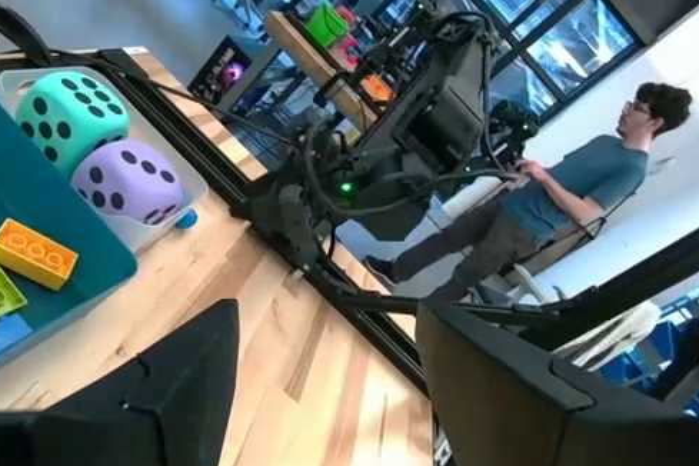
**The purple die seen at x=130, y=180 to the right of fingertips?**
no

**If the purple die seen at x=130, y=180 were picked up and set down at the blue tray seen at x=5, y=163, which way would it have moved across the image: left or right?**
left

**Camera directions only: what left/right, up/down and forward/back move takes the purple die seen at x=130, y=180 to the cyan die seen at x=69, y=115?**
left 61 millimetres, then up 64 millimetres, then forward 3 millimetres

